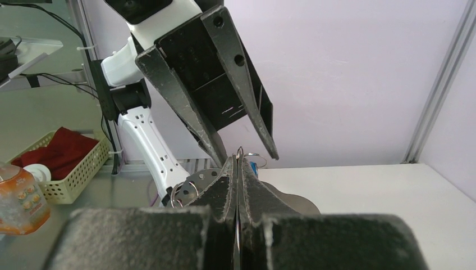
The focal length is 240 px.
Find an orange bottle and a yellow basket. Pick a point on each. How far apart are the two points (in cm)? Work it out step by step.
Orange bottle: at (19, 196), depth ≈ 50.9 cm
Yellow basket: at (68, 179), depth ≈ 61.5 cm
Difference across the image ≈ 3.3 cm
Depth difference = 61.5 - 50.9 = 10.6 cm
Total distance = √(difference across the image² + depth difference²) = √(3.3² + 10.6²) = 11.1 cm
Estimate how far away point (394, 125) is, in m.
0.828
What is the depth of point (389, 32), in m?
0.681
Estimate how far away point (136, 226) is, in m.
0.032
